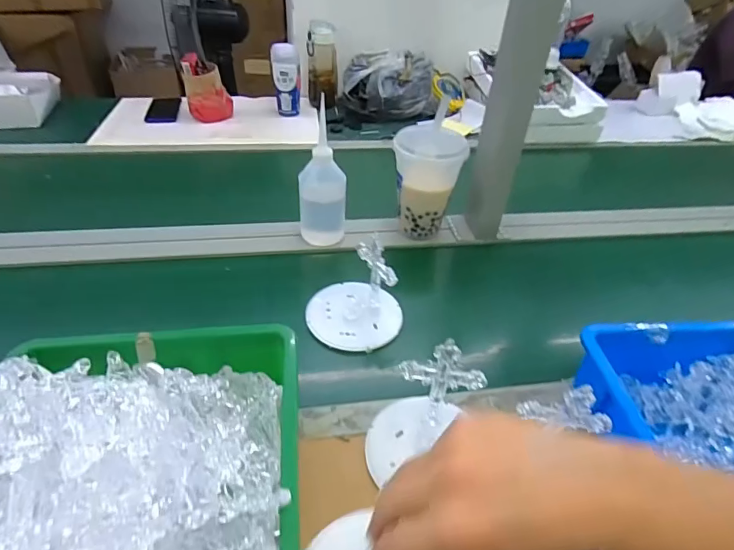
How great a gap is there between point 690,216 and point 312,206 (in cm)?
93.8

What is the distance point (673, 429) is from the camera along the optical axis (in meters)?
0.49

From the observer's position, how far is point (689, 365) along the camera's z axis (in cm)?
53.2

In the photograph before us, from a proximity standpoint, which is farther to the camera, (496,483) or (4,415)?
(4,415)

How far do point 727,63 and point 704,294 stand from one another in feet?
2.90

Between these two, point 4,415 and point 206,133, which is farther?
point 206,133

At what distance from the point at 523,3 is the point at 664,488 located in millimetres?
592

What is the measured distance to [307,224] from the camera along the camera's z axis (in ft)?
2.42

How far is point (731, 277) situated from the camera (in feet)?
4.31

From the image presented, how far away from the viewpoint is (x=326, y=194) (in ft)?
2.30

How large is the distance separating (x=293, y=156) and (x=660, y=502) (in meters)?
0.91

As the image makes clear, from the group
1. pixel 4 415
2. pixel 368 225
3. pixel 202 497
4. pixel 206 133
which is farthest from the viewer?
pixel 206 133

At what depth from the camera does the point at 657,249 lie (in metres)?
1.23

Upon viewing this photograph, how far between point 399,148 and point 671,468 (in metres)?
0.57

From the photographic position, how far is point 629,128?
135.0 cm

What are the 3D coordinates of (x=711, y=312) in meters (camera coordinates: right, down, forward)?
(1.037, 0.114, 1.368)

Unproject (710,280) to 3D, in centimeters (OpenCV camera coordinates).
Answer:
(97.4, 1.6, 129.1)

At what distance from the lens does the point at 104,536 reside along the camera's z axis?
0.964ft

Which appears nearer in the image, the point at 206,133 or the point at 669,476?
the point at 669,476

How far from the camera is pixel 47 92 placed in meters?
1.05

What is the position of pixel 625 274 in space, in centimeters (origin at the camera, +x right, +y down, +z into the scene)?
(74.2, -0.1, 130.7)

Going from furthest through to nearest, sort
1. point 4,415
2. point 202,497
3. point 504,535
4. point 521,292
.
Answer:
point 521,292, point 202,497, point 4,415, point 504,535

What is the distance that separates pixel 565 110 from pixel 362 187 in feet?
1.74
